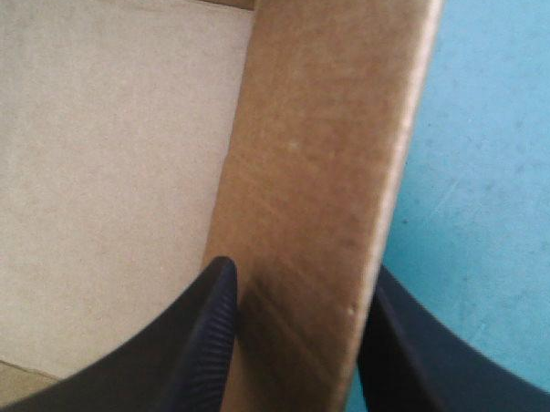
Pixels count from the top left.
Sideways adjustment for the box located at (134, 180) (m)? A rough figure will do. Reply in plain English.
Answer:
Relative to the jaws, the side-to-side position of the box located at (134, 180) is 0.07 m to the left.
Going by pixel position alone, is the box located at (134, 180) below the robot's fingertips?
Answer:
No.
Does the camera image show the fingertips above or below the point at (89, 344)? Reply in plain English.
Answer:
The fingertips appear above the point at (89, 344) in the camera image.
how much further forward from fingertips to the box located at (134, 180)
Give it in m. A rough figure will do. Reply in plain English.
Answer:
The axial distance from the jaws to the box located at (134, 180) is 0.08 m.
